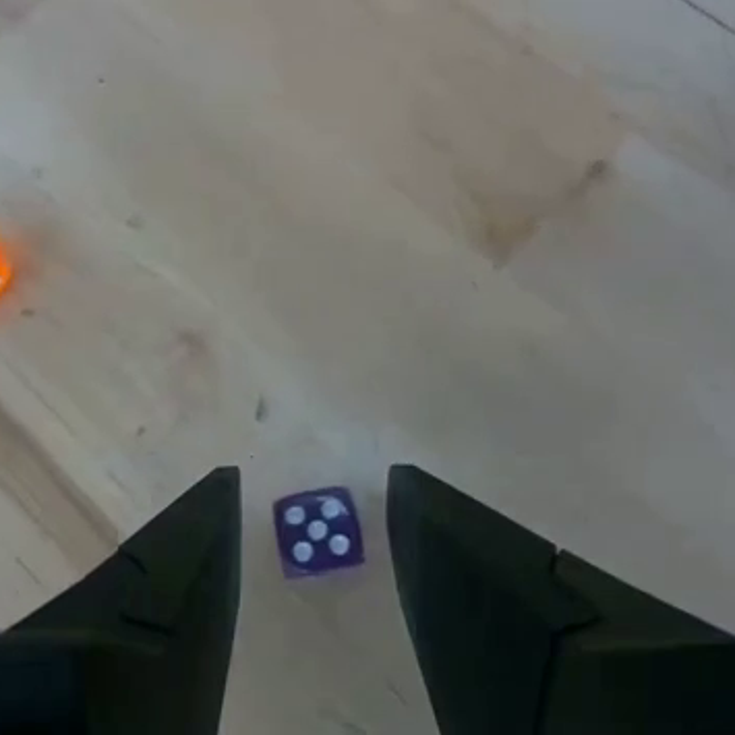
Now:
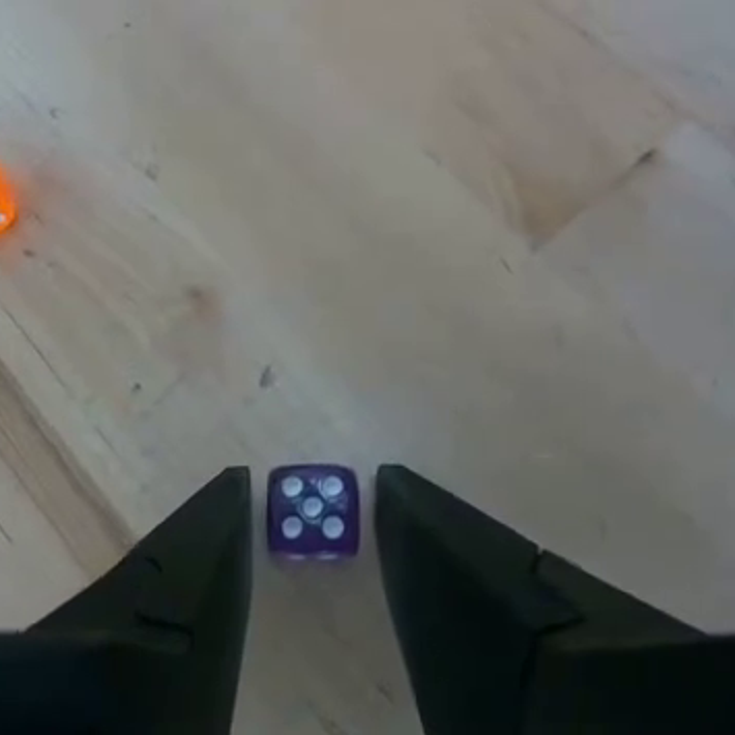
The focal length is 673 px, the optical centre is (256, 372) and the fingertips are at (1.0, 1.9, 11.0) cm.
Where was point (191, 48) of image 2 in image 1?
[160, 98]
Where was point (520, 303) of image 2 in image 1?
[491, 320]
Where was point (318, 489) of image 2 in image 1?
[320, 512]
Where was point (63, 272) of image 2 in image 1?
[61, 327]
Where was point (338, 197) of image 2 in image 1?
[311, 234]
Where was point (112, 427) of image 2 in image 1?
[124, 471]
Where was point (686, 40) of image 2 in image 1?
[626, 54]
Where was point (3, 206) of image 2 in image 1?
out of view
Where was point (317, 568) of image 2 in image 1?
[328, 585]
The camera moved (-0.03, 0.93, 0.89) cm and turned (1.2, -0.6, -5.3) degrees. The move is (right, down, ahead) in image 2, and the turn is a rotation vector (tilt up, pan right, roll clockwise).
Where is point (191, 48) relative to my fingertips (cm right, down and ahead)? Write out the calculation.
In image 1: (160, 98)
Lens distortion: small
Without the rotation = (160, 98) rotated by (-1.2, 0.6, 5.3) degrees = (193, 107)
Disparity in y = 107 - 48 = 59 px
Pixels from centre = 107 - 372 = -265 px
Depth = (focal length * move down - pixels from centre * move ahead) / disparity = (673 * 0.93 - (-265) * 0.89) / 59 = (625.89 - (-235.85)) / 59 = 861.74 / 59 = 14.6 cm
Right of the camera = (x - centre x) * depth / focal length = (191 - 256) * 14.6 / 673 = -1.4 cm
Down from the camera = (y - centre y) * depth / focal length = (48 - 372) * 14.6 / 673 = -7.0 cm
Offset = (right, down, depth) - fingertips = (-1.4, -7.0, 14.6) - (1.0, 1.9, 11.0) = (-2.4, -8.9, 3.6) cm
Is that point where the fingertips would close? no
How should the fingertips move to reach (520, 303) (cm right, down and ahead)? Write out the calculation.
In image 1: (491, 320)
Lens distortion: small
Without the rotation = (491, 320) rotated by (-1.2, 0.6, 5.3) degrees = (502, 356)
Disparity in y = 356 - 303 = 53 px
Pixels from centre = 356 - 372 = -16 px
Depth = (focal length * move down - pixels from centre * move ahead) / disparity = (673 * 0.93 - (-16) * 0.89) / 53 = (625.89 - (-14.24)) / 53 = 640.13 / 53 = 12.1 cm
Right of the camera = (x - centre x) * depth / focal length = (520 - 256) * 12.1 / 673 = 4.7 cm
Down from the camera = (y - centre y) * depth / focal length = (303 - 372) * 12.1 / 673 = -1.2 cm
Offset = (right, down, depth) - fingertips = (4.7, -1.2, 12.1) - (1.0, 1.9, 11.0) = (3.7, -3.1, 1.1) cm
Is that point where the fingertips would close? no
